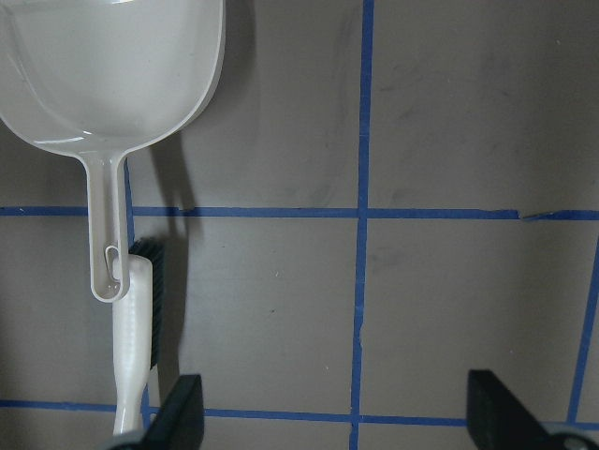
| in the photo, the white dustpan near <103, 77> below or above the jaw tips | above |
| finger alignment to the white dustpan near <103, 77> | 208 mm left, then 175 mm up |
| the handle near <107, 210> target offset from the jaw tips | 181 mm left, then 49 mm up, then 217 mm forward |
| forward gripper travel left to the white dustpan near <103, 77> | 282 mm |
